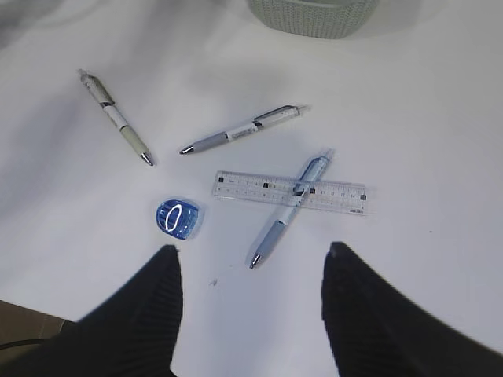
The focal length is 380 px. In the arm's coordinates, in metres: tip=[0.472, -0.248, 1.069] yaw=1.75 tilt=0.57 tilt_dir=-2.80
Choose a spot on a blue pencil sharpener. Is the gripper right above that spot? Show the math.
Blue pencil sharpener: pixel (177, 216)
Where the gripper would land: (272, 234)
Gap right in the picture: about -0.096 m
Gap up in the picture: about 0.019 m
Picture right, in the arm's axes = (cos(yaw), sin(yaw)) = (cos(1.75), sin(1.75)) = (-0.178, 0.984)
Picture up, in the arm's axes = (-sin(yaw), cos(yaw)) = (-0.984, -0.178)
Move = gap right * picture right + gap up * picture up = -0.096 * (-0.178, 0.984) + 0.019 * (-0.984, -0.178) = (-0.002, -0.098) m
Goal = tip + move = (0.472, -0.248) + (-0.002, -0.098) = (0.470, -0.346) m
Distance to move = sqrt((-0.002)^2 + (-0.098)^2) = 0.098 m
Lined up (within 0.02 m)? 0.098 >= 0.02, so no
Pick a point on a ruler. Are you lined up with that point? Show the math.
Ruler: pixel (335, 196)
Where the gripper would land: (272, 234)
Gap right in the picture: about 0.066 m
Gap up in the picture: about 0.038 m
Picture right, in the arm's axes = (cos(yaw), sin(yaw)) = (cos(1.75), sin(1.75)) = (-0.178, 0.984)
Picture up, in the arm's axes = (-sin(yaw), cos(yaw)) = (-0.984, -0.178)
Move = gap right * picture right + gap up * picture up = 0.066 * (-0.178, 0.984) + 0.038 * (-0.984, -0.178) = (-0.049, 0.058) m
Goal = tip + move = (0.472, -0.248) + (-0.049, 0.058) = (0.423, -0.190) m
Distance to move = sqrt((-0.049)^2 + 0.058^2) = 0.076 m
Lined up (within 0.02 m)? 0.076 >= 0.02, so no
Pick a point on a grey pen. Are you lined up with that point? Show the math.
Grey pen: pixel (91, 82)
Where the gripper would land: (272, 234)
Gap right in the picture: about -0.205 m
Gap up in the picture: about 0.175 m
Picture right, in the arm's axes = (cos(yaw), sin(yaw)) = (cos(1.75), sin(1.75)) = (-0.178, 0.984)
Picture up, in the arm's axes = (-sin(yaw), cos(yaw)) = (-0.984, -0.178)
Move = gap right * picture right + gap up * picture up = -0.205 * (-0.178, 0.984) + 0.175 * (-0.984, -0.178) = (-0.136, -0.233) m
Goal = tip + move = (0.472, -0.248) + (-0.136, -0.233) = (0.336, -0.481) m
Distance to move = sqrt((-0.136)^2 + (-0.233)^2) = 0.270 m
Lined up (within 0.02 m)? 0.270 >= 0.02, so no
